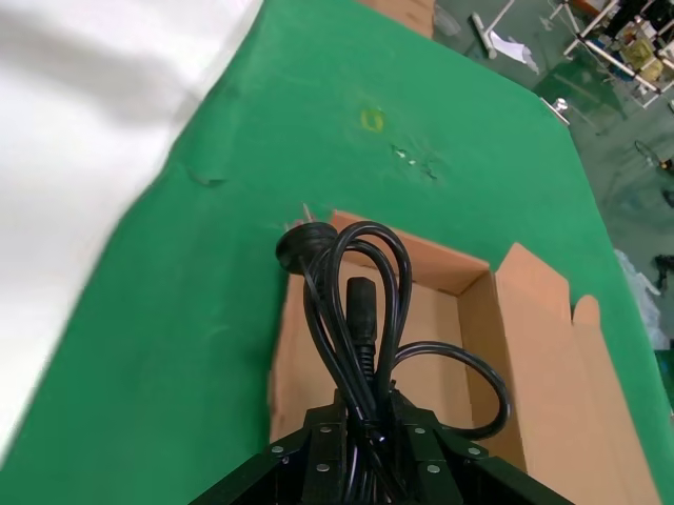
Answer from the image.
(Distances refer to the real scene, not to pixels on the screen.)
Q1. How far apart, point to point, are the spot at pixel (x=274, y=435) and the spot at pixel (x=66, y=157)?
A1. Estimated: 283 mm.

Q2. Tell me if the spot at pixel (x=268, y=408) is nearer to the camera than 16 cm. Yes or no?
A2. No.

